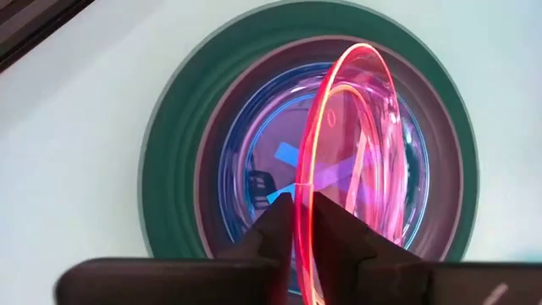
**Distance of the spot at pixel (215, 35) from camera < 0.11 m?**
No

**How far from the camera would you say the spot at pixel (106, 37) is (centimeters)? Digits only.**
17.7

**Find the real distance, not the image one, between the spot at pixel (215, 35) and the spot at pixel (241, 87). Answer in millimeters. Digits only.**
37

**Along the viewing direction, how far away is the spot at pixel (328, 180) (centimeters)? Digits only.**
15.0

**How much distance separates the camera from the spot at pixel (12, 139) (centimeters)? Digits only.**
16.4

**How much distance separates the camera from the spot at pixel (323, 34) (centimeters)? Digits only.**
17.7

